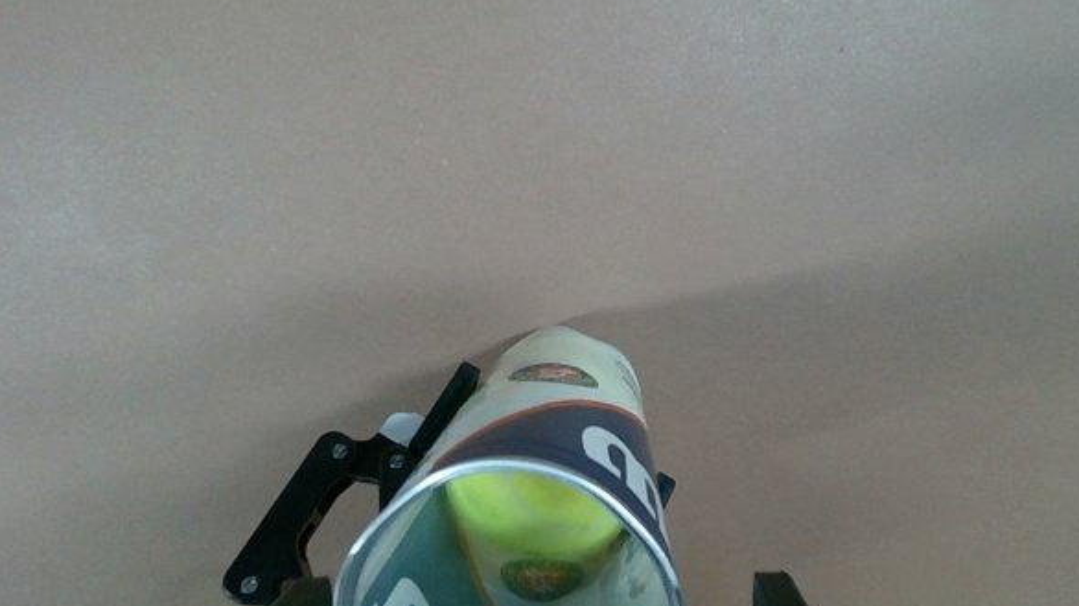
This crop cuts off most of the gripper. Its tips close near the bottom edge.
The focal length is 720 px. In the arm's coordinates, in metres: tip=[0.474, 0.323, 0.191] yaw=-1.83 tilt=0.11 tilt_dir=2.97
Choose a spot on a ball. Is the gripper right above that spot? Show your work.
Ball: pixel (534, 509)
Where the gripper would land: (552, 481)
Gap right in the picture ≈ -0.006 m
Gap up in the picture ≈ -0.010 m
Picture right, in the arm's axes = (cos(yaw), sin(yaw)) = (cos(-1.83), sin(-1.83)) = (-0.256, -0.967)
Picture up, in the arm's axes = (-sin(yaw), cos(yaw)) = (0.967, -0.256)
Move = gap right × picture right + gap up × picture up = -0.006 × (-0.256, -0.967) + (-0.010) × (0.967, -0.256) = (-0.008, 0.008) m
Goal = tip + move = (0.474, 0.323) + (-0.008, 0.008) = (0.466, 0.331) m
Distance to move = √((-0.008)² + 0.008²) = 0.011 m
Lined up (within 0.02 m)? 0.011 < 0.02, so yes
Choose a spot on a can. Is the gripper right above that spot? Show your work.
Can: pixel (553, 433)
Where the gripper would land: (552, 481)
Gap right in the picture ≈ 0.003 m
Gap up in the picture ≈ 0.032 m
Picture right, in the arm's axes = (cos(yaw), sin(yaw)) = (cos(-1.83), sin(-1.83)) = (-0.256, -0.967)
Picture up, in the arm's axes = (-sin(yaw), cos(yaw)) = (0.967, -0.256)
Move = gap right × picture right + gap up × picture up = 0.003 × (-0.256, -0.967) + 0.032 × (0.967, -0.256) = (0.030, -0.011) m
Goal = tip + move = (0.474, 0.323) + (0.030, -0.011) = (0.504, 0.312) m
Distance to move = √(0.030² + (-0.011)²) = 0.032 m
Lined up (within 0.02 m)? 0.032 ≥ 0.02, so no
